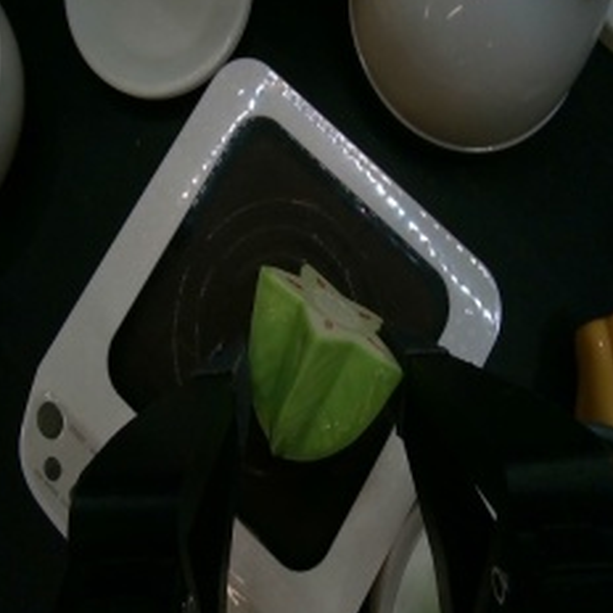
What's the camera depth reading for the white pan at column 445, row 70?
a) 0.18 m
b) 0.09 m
a
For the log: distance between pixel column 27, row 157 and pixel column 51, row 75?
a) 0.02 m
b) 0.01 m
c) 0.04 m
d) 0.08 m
c
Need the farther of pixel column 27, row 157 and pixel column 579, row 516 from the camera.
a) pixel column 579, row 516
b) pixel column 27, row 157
b
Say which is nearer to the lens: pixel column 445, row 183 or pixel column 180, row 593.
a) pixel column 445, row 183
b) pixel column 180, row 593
b
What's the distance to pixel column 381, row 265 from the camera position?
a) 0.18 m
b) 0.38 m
a
